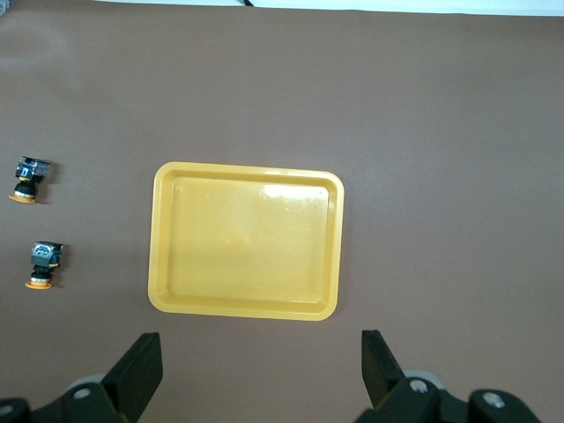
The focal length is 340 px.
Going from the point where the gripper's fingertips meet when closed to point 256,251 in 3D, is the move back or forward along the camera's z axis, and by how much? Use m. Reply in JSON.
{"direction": "forward", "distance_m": 0.456}

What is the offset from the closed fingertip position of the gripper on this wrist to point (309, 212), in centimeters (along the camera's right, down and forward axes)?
(5.7, -6.0, 45.6)

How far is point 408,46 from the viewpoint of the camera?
2.033 feet

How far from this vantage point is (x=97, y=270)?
61.9cm

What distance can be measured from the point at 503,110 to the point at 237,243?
0.546m

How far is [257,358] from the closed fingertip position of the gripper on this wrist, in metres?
0.504

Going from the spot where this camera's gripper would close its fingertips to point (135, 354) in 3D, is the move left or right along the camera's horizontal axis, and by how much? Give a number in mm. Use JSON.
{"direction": "left", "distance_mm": 45}

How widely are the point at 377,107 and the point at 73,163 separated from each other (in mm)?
564

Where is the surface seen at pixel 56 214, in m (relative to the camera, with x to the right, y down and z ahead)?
(-0.415, 0.003, 0.618)

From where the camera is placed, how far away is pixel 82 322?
620 mm

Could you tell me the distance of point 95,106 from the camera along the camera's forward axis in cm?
61.6

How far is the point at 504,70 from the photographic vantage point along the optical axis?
621mm

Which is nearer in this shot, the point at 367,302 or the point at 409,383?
the point at 409,383

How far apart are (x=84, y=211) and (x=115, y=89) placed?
231 mm

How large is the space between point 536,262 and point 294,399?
20.21 inches

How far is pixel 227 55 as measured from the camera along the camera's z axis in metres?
0.617

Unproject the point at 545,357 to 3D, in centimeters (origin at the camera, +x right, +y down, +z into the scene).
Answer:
(48.3, 26.8, 62.6)

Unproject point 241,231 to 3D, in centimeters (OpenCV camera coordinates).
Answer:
(-7.6, 3.3, 62.0)

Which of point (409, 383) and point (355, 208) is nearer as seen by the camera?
point (409, 383)

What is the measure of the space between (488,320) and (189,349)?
55.5 cm

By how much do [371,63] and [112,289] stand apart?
629 millimetres

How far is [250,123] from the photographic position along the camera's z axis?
618mm

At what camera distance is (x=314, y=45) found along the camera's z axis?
2.029 ft

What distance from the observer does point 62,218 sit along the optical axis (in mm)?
618
